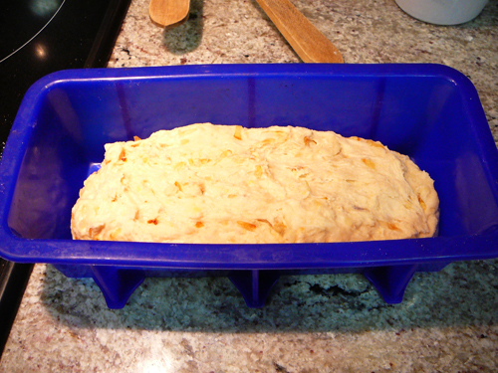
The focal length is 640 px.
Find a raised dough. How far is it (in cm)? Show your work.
Pixel: (253, 189)
Endpoints: (83, 189), (435, 192)
Size in pixels = sqrt((435 - 83)^2 + (192 - 189)^2) = 352 px
True size: about 20.5 cm
Depth = focal length * true size / size in pixels = 640 * 20.5 / 352 = 37.3 cm
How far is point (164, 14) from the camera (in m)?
0.439
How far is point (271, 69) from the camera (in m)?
0.387
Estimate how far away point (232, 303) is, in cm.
36.6
